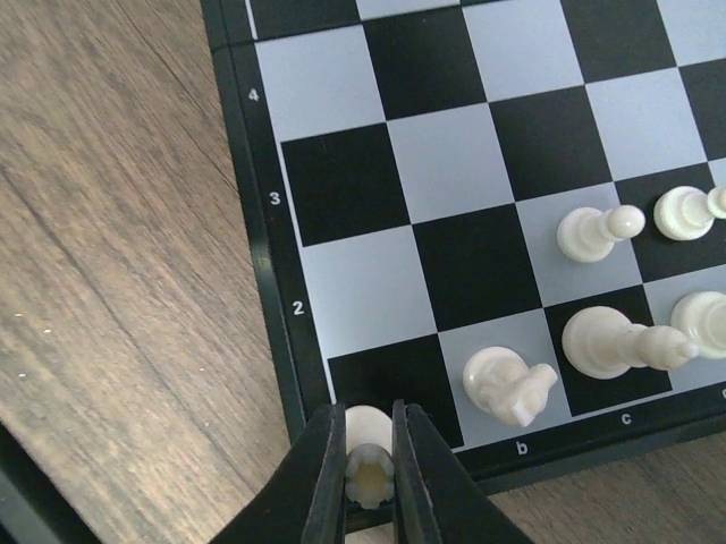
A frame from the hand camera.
camera to point <133, 58> distance pls
Answer in a sentence.
=> Point <133, 58> sits about 0.144 metres away.
Give me the direct distance from point <154, 247> to point <591, 28>. Tell me briefly.
=> Close to 0.153 metres.
What is the distance between the camera and point <691, 333>? Tell me briefly.
=> 0.121 metres.
Give the 3D distance separating point <203, 451> and point <691, 333>. Tell me briefly.
=> About 0.144 metres.
does point <153, 136> exceed 0.3 metres in distance from the camera
Reply YES or NO.
=> NO
